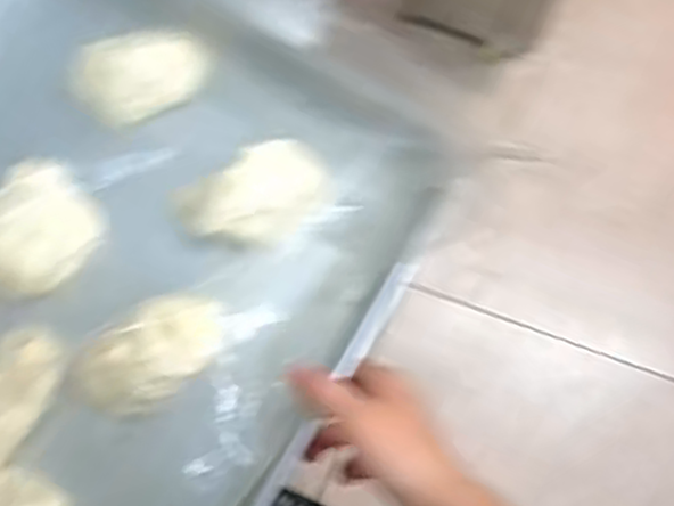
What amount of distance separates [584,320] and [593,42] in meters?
0.483

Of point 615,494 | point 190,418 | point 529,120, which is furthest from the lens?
point 529,120

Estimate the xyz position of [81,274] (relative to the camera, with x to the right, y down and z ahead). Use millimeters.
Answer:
(-164, 14, 559)

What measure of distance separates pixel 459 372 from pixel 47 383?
962 mm

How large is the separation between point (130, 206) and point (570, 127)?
111.4 cm

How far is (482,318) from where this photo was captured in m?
1.425

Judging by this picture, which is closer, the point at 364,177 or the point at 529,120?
the point at 364,177

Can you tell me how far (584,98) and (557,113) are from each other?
54 mm

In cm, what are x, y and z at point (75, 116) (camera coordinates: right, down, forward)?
(-17.4, -9.1, 57.9)

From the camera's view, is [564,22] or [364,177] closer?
[364,177]

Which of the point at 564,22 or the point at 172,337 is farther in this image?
the point at 564,22

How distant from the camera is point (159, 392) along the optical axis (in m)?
0.516

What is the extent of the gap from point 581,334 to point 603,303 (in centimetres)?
6.7

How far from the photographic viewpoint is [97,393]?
52.0 cm

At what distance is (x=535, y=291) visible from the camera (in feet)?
4.766

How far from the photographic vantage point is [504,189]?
145.9cm

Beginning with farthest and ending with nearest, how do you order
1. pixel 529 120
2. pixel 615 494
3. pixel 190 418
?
pixel 529 120 > pixel 615 494 > pixel 190 418

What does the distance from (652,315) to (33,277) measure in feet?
3.828

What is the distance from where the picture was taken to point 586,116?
4.996 feet

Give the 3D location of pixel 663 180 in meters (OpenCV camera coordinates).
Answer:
(0.557, -0.123, 1.508)

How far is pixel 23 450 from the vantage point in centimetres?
52.6

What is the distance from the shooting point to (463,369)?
4.632 ft

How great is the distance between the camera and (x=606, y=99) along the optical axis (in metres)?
1.524
